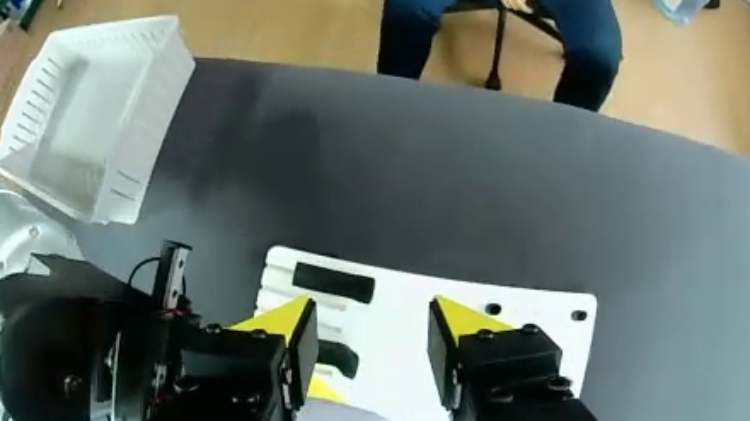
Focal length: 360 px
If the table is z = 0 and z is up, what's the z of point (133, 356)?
7.1 in
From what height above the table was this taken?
12.2 in
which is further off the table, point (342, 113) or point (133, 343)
Point (133, 343)
